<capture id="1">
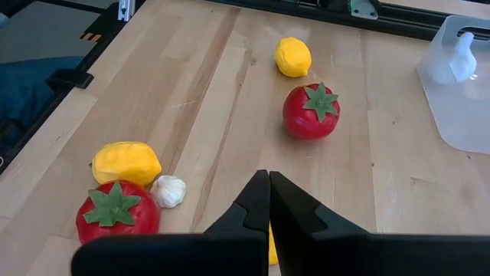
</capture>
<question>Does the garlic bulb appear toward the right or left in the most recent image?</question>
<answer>left</answer>
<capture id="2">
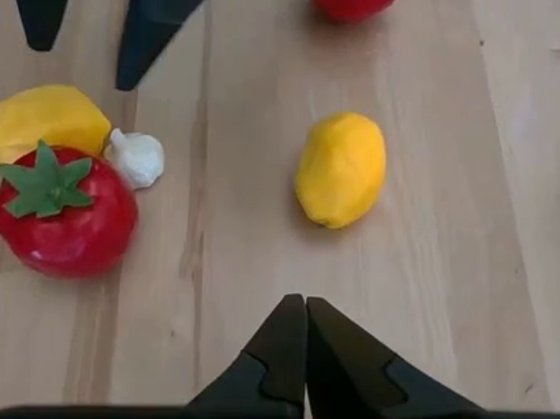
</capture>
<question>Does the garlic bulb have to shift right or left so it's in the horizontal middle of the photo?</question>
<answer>right</answer>
